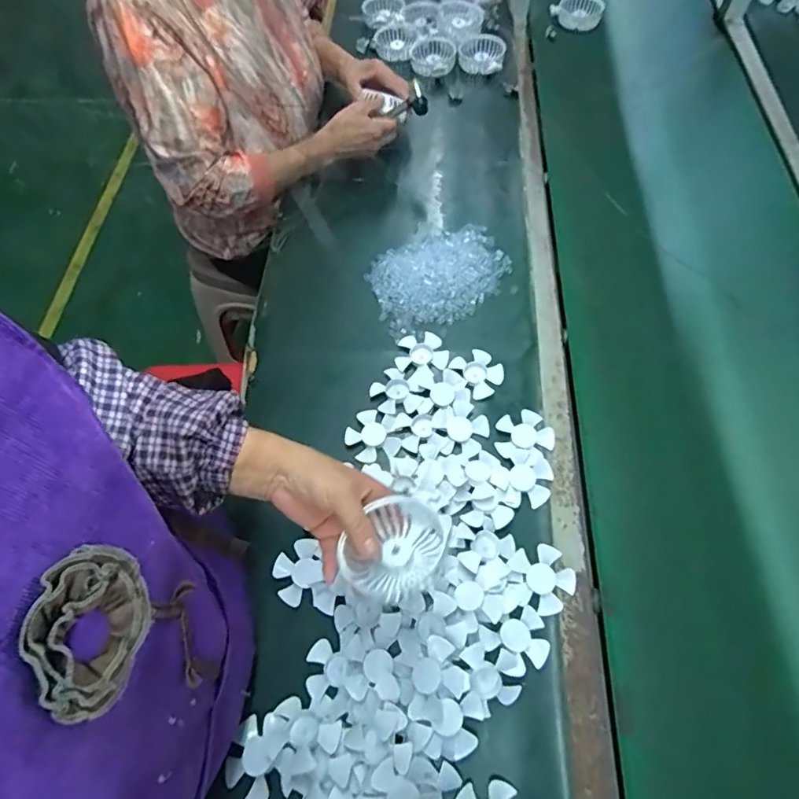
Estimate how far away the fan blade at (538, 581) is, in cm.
57.7
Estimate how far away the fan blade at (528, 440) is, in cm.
65.9
